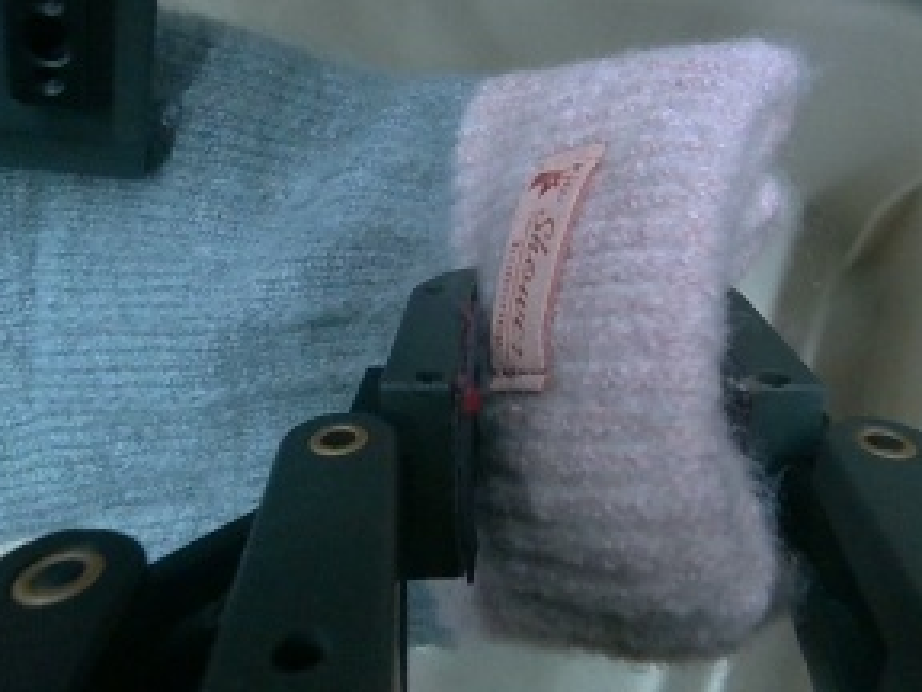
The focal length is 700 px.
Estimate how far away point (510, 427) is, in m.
0.086
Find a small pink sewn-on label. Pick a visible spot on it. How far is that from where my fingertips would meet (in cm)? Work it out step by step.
Where the fingertips would meet: at (565, 354), depth ≈ 11.4 cm
Small pink sewn-on label: at (555, 190), depth ≈ 9.4 cm
Ahead = object depth - fingertip depth = 9.4 - 11.4 = -2.0 cm
Right of the fingertips ≈ -0.3 cm
Down from the fingertips ≈ -2.3 cm
Total distance = √(ahead² + right² + down²) = √((-2.0)² + (-0.3)² + (-2.3)²) = 3.1 cm
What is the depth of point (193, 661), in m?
0.061
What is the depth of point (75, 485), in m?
0.117
